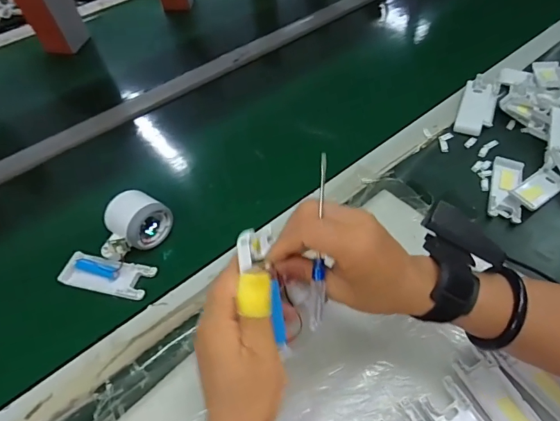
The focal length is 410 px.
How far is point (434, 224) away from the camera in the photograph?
319 mm

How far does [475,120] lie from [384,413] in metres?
0.437

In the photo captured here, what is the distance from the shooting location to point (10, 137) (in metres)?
0.788

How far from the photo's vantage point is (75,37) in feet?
2.616

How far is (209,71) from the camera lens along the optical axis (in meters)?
0.738

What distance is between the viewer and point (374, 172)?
55.6cm

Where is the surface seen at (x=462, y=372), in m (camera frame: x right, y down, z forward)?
(0.181, 0.159, 0.384)

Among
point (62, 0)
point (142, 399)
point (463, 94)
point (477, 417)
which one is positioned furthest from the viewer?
point (62, 0)

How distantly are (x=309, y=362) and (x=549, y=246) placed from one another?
33.6 cm

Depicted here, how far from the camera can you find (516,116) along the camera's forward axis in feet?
1.898

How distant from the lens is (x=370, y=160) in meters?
0.569

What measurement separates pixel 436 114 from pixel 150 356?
0.499 metres

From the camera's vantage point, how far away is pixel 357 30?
1.038 m

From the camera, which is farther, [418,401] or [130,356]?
[130,356]

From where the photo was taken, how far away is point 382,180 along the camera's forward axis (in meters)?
0.547

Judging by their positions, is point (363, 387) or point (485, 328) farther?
point (363, 387)

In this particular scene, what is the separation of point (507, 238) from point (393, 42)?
2.454 feet

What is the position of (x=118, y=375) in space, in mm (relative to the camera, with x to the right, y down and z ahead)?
(-159, 166, 440)

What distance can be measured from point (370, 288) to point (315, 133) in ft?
1.826

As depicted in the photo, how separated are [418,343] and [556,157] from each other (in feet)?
1.083

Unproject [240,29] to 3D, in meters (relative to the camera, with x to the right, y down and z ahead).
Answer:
(-0.087, -0.429, 0.991)

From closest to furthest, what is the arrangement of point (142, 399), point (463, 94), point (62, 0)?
point (142, 399) < point (463, 94) < point (62, 0)

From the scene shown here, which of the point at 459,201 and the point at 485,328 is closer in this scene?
the point at 485,328
